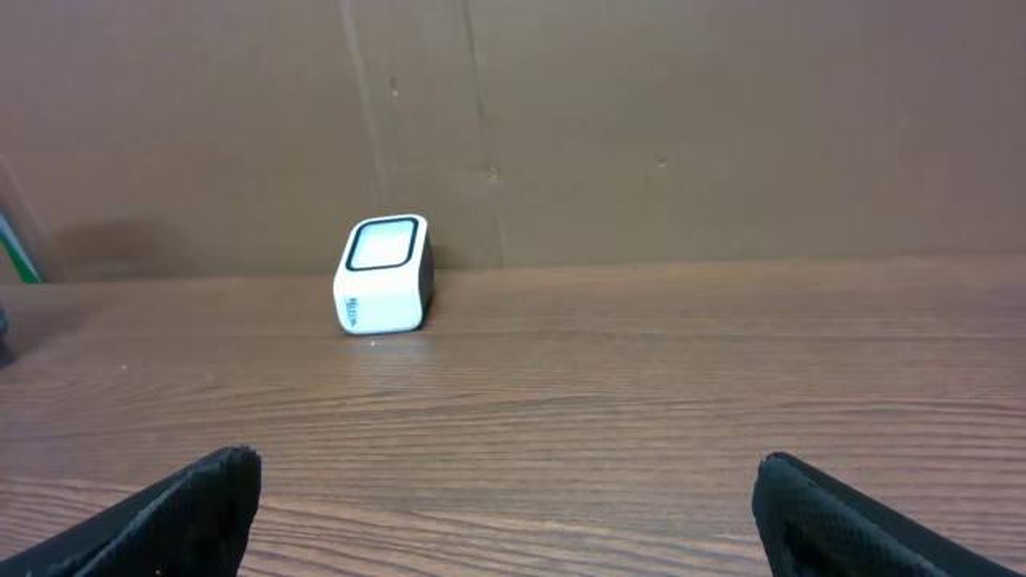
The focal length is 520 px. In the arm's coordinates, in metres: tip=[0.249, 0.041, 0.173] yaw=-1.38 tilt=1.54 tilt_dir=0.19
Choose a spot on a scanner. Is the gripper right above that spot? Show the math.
Scanner: pixel (385, 274)
Spot straight below the gripper: below the image
Offset right in the image ≈ -0.140 m
Offset up in the image ≈ 0.399 m
Image right, in the arm's axes = (cos(yaw), sin(yaw)) = (cos(-1.38), sin(-1.38)) = (0.190, -0.982)
Image up, in the arm's axes = (-sin(yaw), cos(yaw)) = (0.982, 0.190)
Move = offset right × image right + offset up × image up = -0.140 × (0.190, -0.982) + 0.399 × (0.982, 0.190) = (0.365, 0.213) m
New position = tip + move = (0.249, 0.041) + (0.365, 0.213) = (0.614, 0.254) m
Distance to move = √(0.365² + 0.213²) = 0.423 m
Lined up (within 0.02 m)? 0.423 ≥ 0.02, so no
